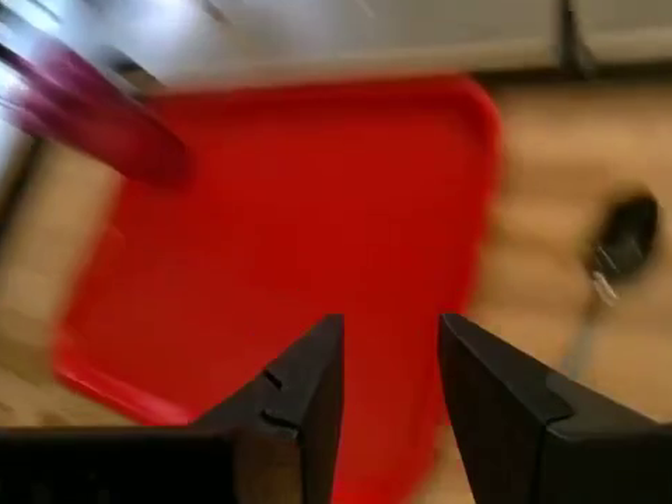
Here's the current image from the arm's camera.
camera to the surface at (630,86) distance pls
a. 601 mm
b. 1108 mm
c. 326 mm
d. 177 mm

c

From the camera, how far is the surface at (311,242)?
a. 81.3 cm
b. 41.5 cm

b

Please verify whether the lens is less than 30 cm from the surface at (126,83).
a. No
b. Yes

a

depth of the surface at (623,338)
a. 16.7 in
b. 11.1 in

b

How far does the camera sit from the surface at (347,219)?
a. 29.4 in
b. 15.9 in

b

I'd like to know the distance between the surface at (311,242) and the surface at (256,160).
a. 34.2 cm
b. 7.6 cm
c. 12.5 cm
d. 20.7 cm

c

